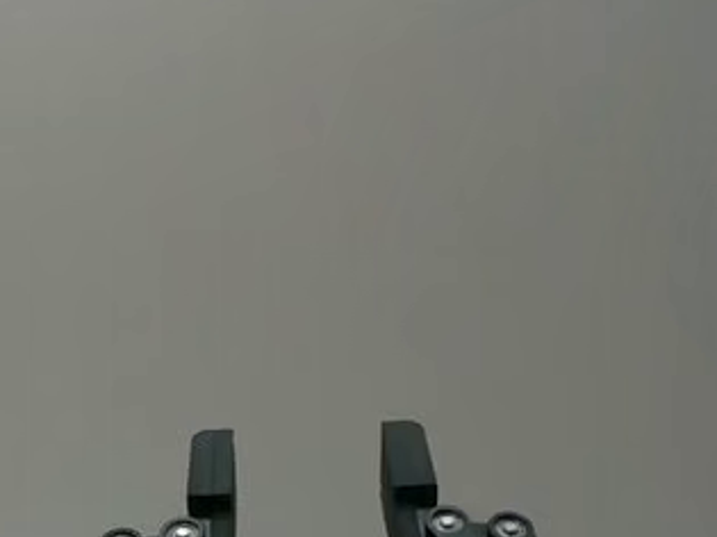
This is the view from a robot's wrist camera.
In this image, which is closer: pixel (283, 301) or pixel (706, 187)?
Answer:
Pixel (706, 187)
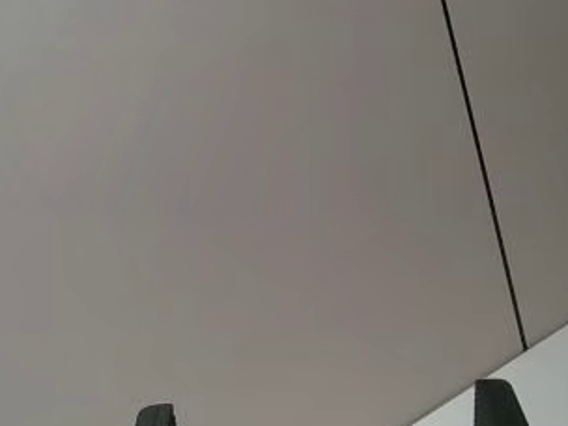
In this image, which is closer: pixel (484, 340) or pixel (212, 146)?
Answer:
Pixel (212, 146)
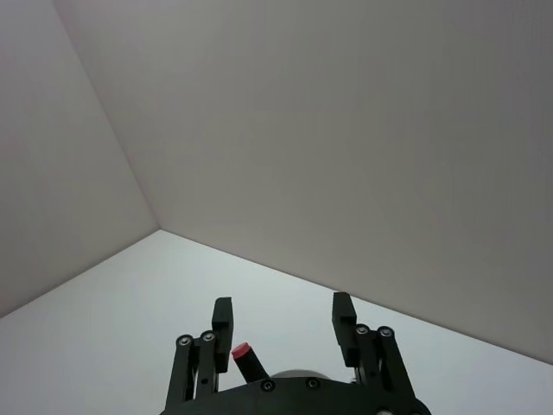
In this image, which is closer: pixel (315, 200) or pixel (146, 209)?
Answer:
Pixel (315, 200)
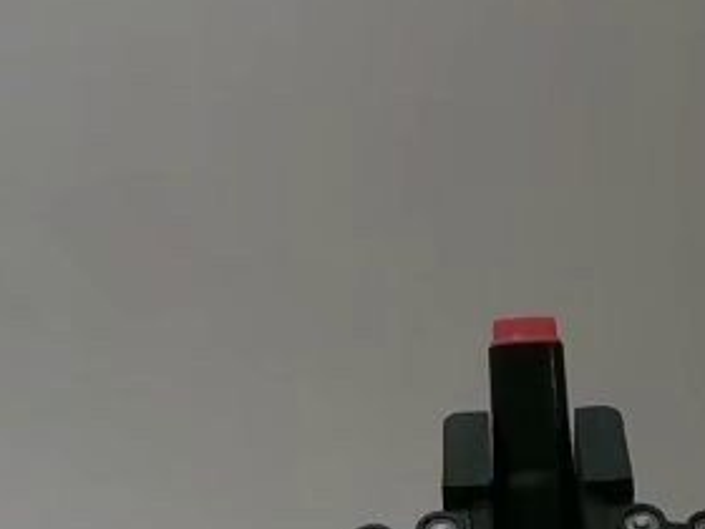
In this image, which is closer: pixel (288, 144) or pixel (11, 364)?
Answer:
Pixel (288, 144)
